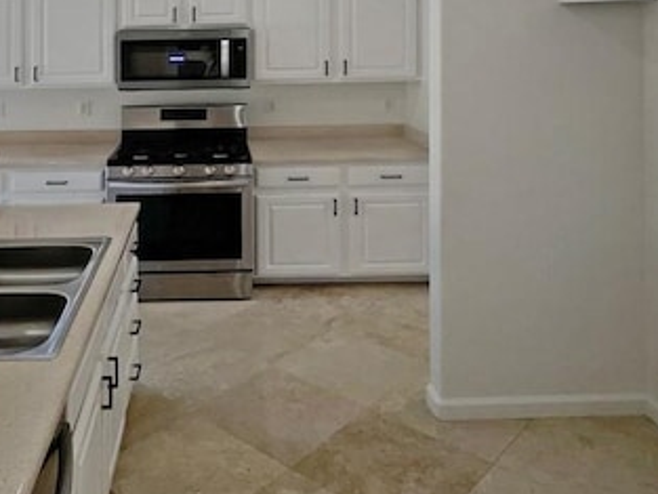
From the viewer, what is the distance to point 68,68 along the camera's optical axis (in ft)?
17.7

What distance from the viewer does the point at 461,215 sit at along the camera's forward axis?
3344 millimetres

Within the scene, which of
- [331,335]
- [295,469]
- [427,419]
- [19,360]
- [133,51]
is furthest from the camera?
[133,51]

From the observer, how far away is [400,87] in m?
6.14

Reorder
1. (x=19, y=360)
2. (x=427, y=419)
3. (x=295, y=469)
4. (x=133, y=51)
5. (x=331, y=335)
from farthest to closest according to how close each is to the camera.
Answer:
(x=133, y=51) → (x=331, y=335) → (x=427, y=419) → (x=295, y=469) → (x=19, y=360)

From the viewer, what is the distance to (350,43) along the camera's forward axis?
566 cm

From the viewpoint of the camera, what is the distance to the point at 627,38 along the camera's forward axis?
3.35m

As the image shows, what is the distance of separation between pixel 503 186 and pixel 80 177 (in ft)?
9.62

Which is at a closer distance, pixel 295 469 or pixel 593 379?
pixel 295 469

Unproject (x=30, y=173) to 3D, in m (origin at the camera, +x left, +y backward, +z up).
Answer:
(1.99, -5.07, 0.49)

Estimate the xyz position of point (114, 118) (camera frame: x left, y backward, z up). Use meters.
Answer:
(1.62, -5.82, 0.96)

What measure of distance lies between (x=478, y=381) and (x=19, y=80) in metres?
3.82

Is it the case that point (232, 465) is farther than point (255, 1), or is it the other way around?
point (255, 1)

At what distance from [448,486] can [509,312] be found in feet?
2.98

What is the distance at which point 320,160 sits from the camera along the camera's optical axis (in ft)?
17.6

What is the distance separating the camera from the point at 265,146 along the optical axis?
585 cm

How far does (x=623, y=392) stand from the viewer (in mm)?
3485

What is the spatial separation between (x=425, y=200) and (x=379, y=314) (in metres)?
0.94

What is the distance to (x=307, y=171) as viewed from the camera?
17.4ft

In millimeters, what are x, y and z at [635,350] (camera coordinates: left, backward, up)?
(-1257, -3486, -435)

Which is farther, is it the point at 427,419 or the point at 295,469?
the point at 427,419

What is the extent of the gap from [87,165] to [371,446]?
3.02 meters

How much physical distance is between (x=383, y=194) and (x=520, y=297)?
2.12 meters
